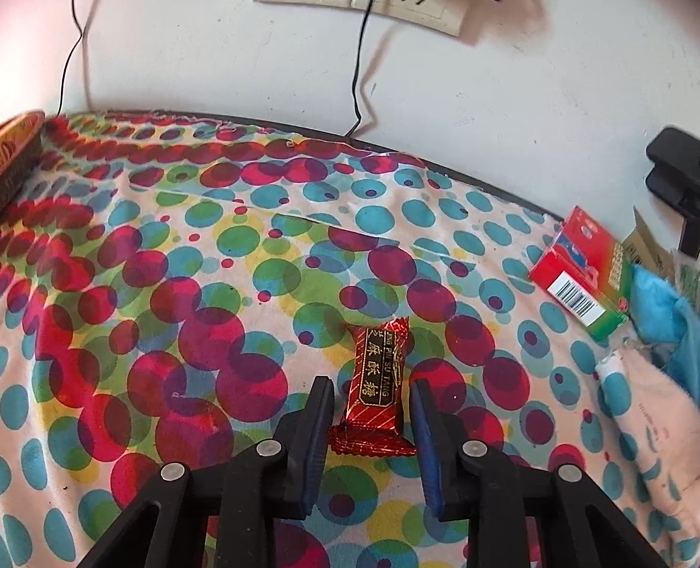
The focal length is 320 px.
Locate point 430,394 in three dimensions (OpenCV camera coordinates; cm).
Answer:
(2.6, 3.6, 9.8)

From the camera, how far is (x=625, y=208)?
22.9 centimetres

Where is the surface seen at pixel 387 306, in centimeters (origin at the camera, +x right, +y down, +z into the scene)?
(1.9, 1.1, 15.8)

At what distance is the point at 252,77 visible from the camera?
235 mm

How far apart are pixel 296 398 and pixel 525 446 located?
106 millimetres

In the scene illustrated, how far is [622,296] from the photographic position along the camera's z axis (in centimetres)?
15.8

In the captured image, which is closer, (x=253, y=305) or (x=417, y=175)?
(x=253, y=305)

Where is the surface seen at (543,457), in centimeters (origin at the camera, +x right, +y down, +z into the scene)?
(9.0, 8.2, 11.4)

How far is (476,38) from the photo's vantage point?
6.82 inches

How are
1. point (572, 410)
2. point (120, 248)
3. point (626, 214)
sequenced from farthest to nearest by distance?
point (626, 214), point (120, 248), point (572, 410)

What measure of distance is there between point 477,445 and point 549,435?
0.284 ft

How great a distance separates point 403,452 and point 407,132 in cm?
24.4

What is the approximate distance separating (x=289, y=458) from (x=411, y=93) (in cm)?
25.8

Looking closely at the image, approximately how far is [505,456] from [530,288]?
14.8 centimetres

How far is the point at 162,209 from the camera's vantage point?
0.175 metres

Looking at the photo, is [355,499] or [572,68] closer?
[355,499]

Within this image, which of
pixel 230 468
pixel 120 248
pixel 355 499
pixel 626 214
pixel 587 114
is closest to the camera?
pixel 230 468

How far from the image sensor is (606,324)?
15.6 cm

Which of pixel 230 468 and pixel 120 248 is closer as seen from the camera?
pixel 230 468

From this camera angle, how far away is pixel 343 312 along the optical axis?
6.01 inches

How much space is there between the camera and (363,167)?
0.766ft

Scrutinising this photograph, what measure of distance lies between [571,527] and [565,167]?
0.287m

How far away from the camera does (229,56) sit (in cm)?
22.0
